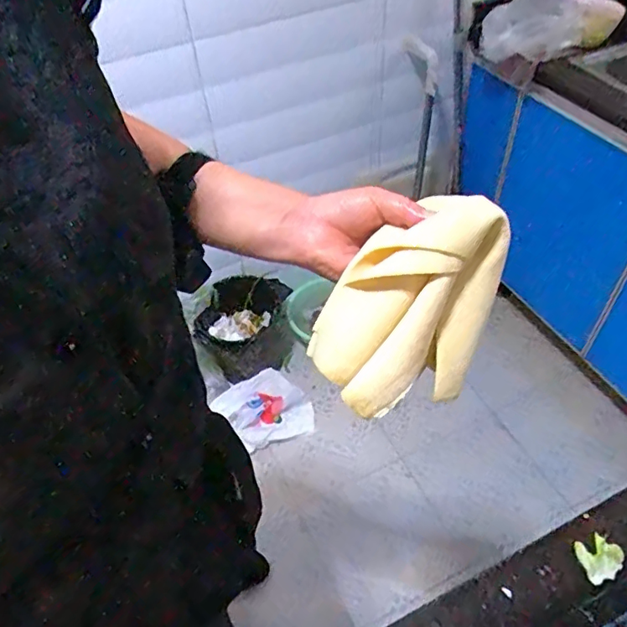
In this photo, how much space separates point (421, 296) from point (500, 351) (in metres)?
1.296

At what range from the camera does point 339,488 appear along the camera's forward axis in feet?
4.387

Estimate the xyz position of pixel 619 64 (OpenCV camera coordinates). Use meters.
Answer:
(0.504, -0.410, 0.873)

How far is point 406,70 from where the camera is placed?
3.980 feet

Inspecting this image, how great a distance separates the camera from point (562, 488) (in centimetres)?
127.2

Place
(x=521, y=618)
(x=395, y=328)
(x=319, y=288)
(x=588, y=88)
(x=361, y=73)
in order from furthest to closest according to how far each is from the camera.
(x=319, y=288)
(x=361, y=73)
(x=588, y=88)
(x=521, y=618)
(x=395, y=328)

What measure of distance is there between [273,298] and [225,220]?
40.03 inches

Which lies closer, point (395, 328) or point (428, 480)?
point (395, 328)

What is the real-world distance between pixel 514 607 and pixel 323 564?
813mm

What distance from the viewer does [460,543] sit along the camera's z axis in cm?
123.2

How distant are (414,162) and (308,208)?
42.45 inches

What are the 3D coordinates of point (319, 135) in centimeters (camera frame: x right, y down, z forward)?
(1.8, -49.7, 147.6)

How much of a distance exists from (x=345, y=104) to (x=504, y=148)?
17.19 inches

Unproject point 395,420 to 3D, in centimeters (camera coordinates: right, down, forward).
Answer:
(22.3, 29.2, 144.7)

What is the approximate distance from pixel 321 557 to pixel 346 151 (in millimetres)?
1041

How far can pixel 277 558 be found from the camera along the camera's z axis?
121.0 centimetres

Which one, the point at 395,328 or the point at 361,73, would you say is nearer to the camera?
the point at 395,328

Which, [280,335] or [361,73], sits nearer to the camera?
[361,73]

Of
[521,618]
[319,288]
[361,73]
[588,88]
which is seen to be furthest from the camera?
[319,288]

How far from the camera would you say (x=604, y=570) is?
0.485m

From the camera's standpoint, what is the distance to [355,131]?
1.413 metres

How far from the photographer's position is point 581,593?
0.477m

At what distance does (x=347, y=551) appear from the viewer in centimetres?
123.8
